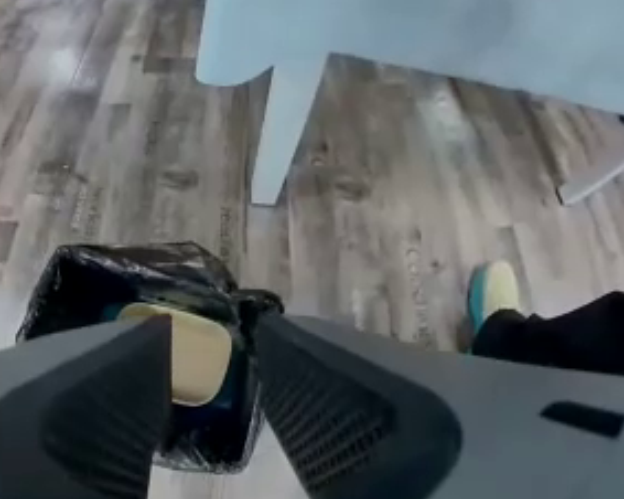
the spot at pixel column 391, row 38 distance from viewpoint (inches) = 11
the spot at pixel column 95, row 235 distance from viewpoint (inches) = 23
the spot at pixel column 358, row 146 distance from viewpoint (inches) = 32
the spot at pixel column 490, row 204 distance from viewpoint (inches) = 34
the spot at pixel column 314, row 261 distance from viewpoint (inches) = 28
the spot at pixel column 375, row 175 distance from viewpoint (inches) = 31
